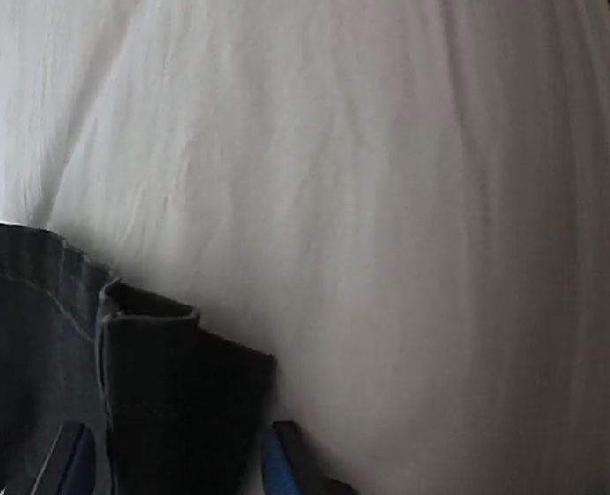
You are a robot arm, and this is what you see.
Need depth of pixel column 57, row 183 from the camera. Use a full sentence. Relative to the camera, pixel column 57, row 183 sits at a depth of 8.6 inches.
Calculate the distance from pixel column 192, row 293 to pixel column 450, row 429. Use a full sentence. The distance separating pixel column 192, row 293 and pixel column 450, row 429 is roughly 3.3 inches.
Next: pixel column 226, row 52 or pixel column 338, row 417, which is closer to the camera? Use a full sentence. Checking pixel column 226, row 52 against pixel column 338, row 417, the one with less depth is pixel column 338, row 417.
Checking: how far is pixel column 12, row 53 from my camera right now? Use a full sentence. Measured from the camera, pixel column 12, row 53 is 10.9 inches away.
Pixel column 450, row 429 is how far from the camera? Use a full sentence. The estimated depth of pixel column 450, row 429 from the camera is 4.0 inches.
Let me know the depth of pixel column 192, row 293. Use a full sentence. From the lens, pixel column 192, row 293 is about 6.0 inches away.
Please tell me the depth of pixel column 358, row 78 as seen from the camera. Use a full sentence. The estimated depth of pixel column 358, row 78 from the camera is 4.7 inches.
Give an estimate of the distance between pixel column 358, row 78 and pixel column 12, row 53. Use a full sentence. A string stretched from pixel column 358, row 78 to pixel column 12, row 53 would measure 10.0 inches.
